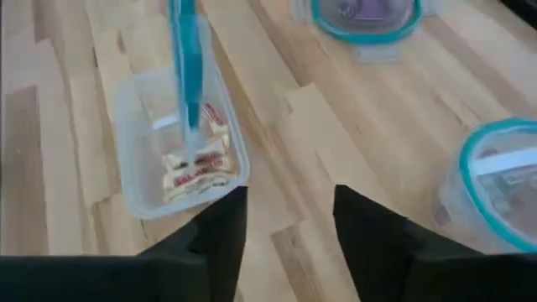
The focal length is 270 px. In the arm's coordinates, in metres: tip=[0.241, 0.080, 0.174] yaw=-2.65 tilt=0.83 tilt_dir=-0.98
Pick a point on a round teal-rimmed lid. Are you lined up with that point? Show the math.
Round teal-rimmed lid: at (524, 126)
Spot straight below the gripper: (295, 251)
Gap right in the image: about 0.180 m
Gap up in the image: about 0.080 m
Image right, in the arm's axes = (cos(yaw), sin(yaw)) = (cos(-2.65), sin(-2.65)) = (-0.882, -0.472)
Image up, in the arm's axes = (-sin(yaw), cos(yaw)) = (0.472, -0.882)
Move = gap right * image right + gap up * image up = 0.180 * (-0.882, -0.472) + 0.080 * (0.472, -0.882) = (-0.121, -0.156) m
Target = tip + move = (0.241, 0.080) + (-0.121, -0.156) = (0.120, -0.076) m
Distance to move = sqrt((-0.121)^2 + (-0.156)^2) = 0.197 m
Lined up (within 0.02 m)? 0.197 >= 0.02, so no
